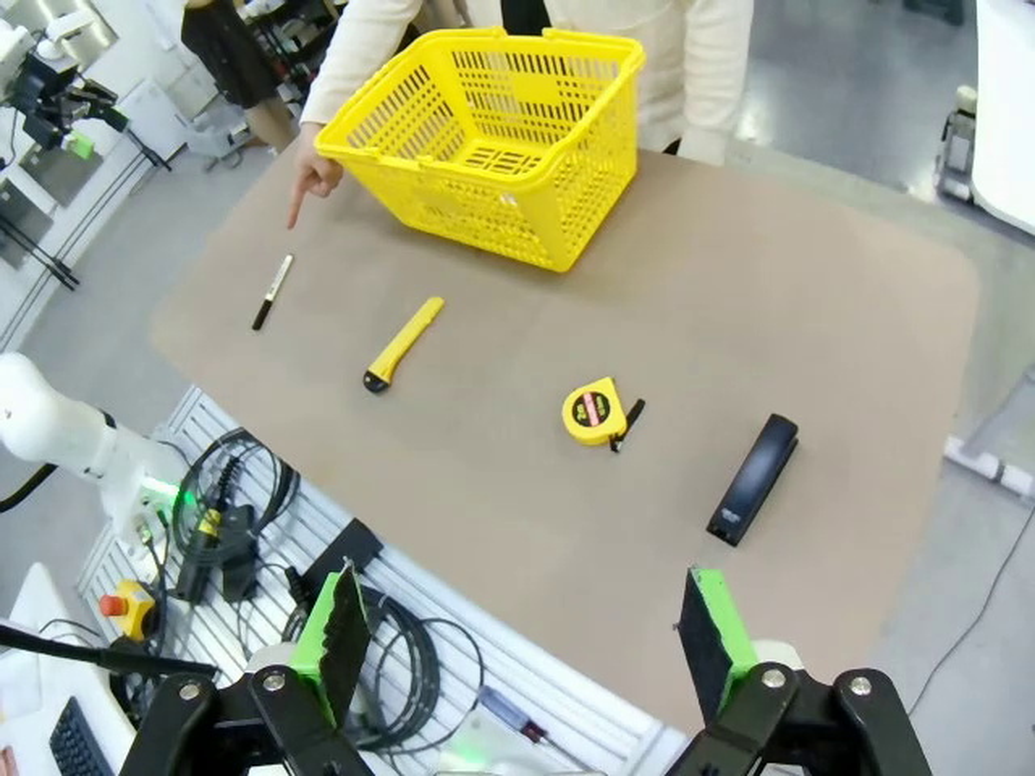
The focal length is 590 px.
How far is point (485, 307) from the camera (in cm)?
73.9
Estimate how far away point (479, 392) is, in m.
0.685
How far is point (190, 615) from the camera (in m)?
0.748
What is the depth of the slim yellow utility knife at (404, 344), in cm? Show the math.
Physical span ≈ 14.6 cm
Edge pixels: (369, 388), (441, 299)
Span in the image = sqrt((441 - 369)^2 + (388 - 299)^2) = 114 px
Depth = focal length * physical span / span in the image = 590 * 14.6 / 114 = 75.6 cm
